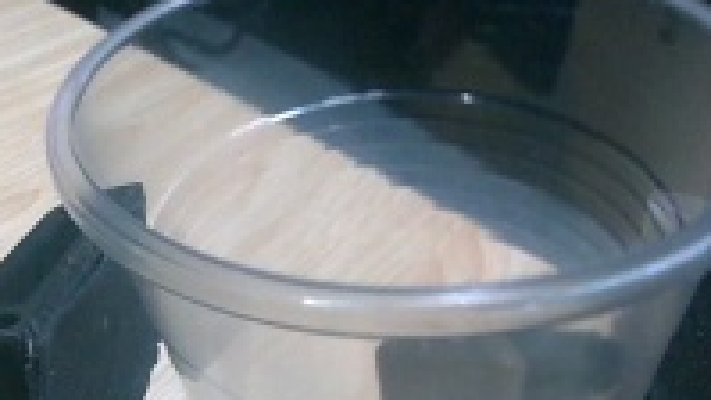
Input: How far into the scene is the spot at column 319, row 5, counting from the camera?
(1) 198 mm (2) 112 mm
Output: (2) 112 mm
Input: Depth of the spot at column 101, row 66 from the viewer?
(1) 47 mm (2) 85 mm (3) 26 mm
Output: (2) 85 mm
Input: The spot at column 101, row 66 and the spot at column 119, row 380: distance?
(1) 36 mm (2) 117 mm (3) 65 mm (4) 211 mm
Output: (1) 36 mm
Input: Would the spot at column 198, row 230 be more than 70 mm from the camera in this shot?
(1) Yes (2) No
Output: (1) Yes
Input: Let me know the depth of the spot at column 437, row 55.
(1) 117 mm (2) 80 mm
Output: (1) 117 mm
Input: Of the two, the spot at column 591, row 333 and the spot at column 362, row 262, which is closest to the camera?
(1) the spot at column 591, row 333 (2) the spot at column 362, row 262
Output: (1) the spot at column 591, row 333
